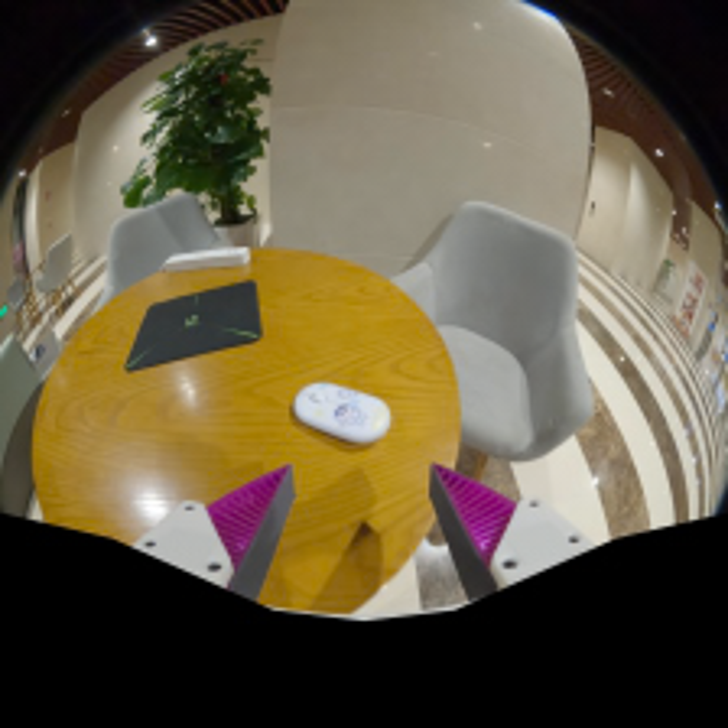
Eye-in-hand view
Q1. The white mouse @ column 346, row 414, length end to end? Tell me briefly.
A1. About 10.5 cm, I think.

